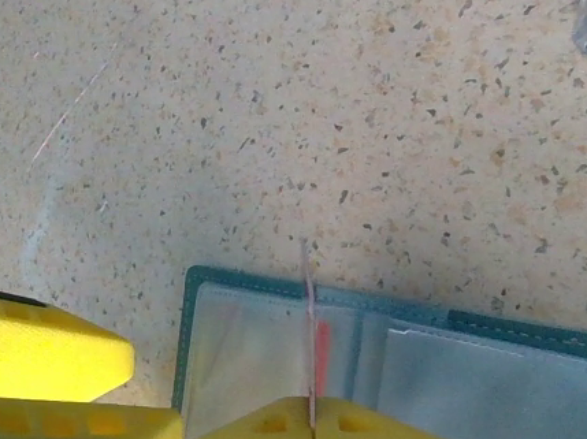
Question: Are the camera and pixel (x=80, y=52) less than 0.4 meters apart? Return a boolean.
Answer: True

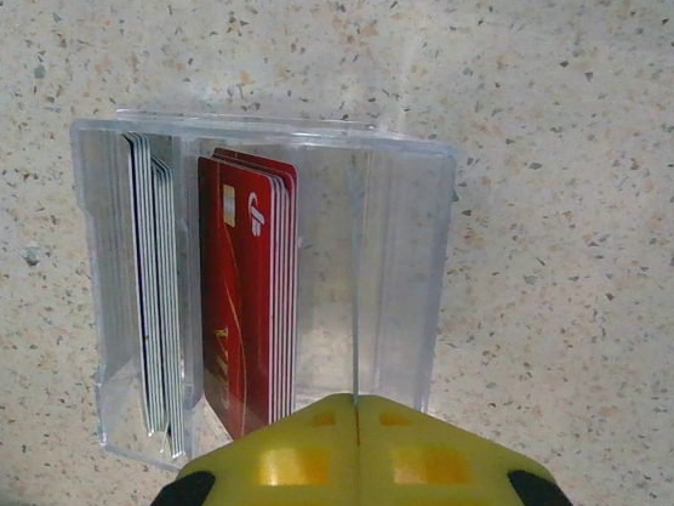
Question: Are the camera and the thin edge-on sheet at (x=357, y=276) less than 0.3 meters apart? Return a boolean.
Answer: True

